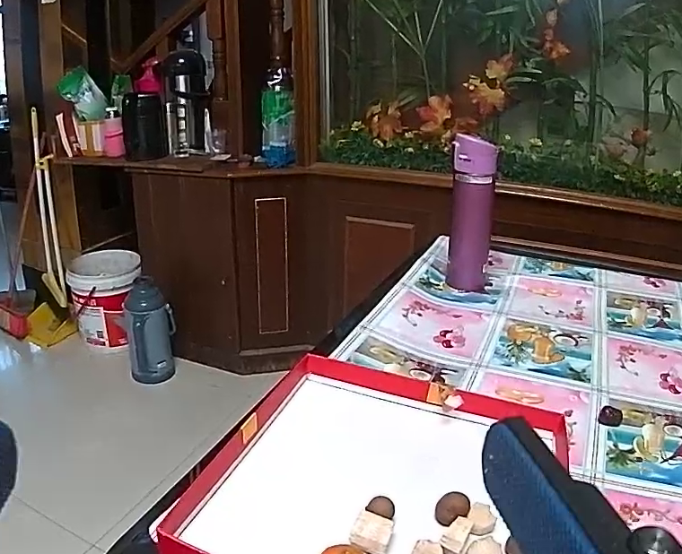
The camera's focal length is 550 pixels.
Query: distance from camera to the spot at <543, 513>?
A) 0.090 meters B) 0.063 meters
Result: A)
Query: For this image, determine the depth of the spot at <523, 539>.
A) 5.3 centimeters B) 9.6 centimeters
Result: B)
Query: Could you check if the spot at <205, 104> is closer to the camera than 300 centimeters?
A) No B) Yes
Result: B)
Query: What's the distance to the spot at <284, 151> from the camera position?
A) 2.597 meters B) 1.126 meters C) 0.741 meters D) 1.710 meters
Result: D)
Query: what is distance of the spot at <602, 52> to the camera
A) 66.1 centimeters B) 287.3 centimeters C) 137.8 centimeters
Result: C)
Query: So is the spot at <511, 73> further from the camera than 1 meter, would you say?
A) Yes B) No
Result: A)
